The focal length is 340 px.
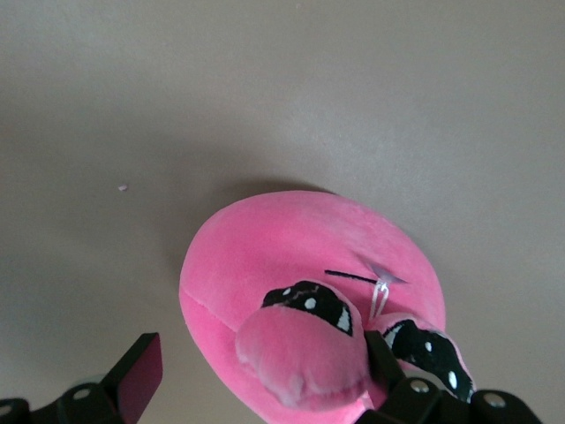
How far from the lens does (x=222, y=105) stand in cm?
27.6

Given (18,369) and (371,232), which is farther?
(18,369)

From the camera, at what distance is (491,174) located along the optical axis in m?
0.283

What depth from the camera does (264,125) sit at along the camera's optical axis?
279 mm

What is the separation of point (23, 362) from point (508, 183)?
471 millimetres

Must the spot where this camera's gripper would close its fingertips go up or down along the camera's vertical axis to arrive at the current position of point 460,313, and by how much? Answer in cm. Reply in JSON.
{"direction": "down", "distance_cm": 3.1}

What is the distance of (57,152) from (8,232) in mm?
88

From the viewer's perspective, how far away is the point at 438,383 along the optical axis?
5.24 inches

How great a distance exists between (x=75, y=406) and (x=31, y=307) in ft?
0.919

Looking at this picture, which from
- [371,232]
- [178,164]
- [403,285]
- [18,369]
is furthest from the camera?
[18,369]

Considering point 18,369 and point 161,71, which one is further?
point 18,369

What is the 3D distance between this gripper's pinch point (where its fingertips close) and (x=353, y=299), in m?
0.073

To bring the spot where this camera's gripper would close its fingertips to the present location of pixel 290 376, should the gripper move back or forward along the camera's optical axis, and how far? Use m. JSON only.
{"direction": "back", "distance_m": 0.043}

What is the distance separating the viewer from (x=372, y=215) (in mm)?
275

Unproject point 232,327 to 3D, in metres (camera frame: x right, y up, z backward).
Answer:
(-0.033, -0.073, -0.219)

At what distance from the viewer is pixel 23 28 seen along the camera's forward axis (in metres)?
0.268

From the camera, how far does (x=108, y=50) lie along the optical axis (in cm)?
27.0

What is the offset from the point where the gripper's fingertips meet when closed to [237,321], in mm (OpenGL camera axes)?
(-19, -8, -52)

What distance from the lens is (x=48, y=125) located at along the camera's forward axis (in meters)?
0.282

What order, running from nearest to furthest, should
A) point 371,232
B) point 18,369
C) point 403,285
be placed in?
point 403,285 → point 371,232 → point 18,369

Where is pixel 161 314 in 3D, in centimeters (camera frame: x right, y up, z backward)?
(-11.3, -9.2, -31.3)

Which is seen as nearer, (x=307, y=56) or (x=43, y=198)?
(x=307, y=56)

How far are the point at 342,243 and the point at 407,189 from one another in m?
0.094

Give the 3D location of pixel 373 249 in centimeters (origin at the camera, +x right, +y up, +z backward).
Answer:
(6.3, -2.5, -24.0)

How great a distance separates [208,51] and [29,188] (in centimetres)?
19.4

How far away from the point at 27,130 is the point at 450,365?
0.345m

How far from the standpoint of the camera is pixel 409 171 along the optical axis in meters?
0.284
